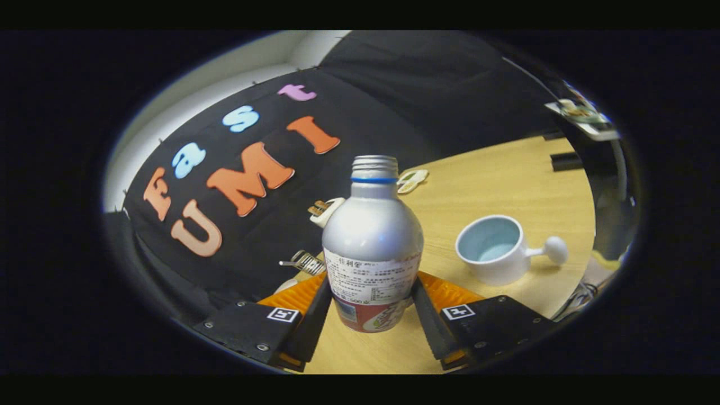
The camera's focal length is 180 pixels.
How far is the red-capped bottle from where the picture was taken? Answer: no red-capped bottle visible
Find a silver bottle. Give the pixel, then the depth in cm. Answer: (372, 236), 8.9 cm
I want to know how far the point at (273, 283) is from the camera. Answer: 65.1 cm
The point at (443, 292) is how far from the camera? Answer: 9.5 cm
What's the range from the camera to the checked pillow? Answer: can't see any checked pillow
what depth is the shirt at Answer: shirt not found
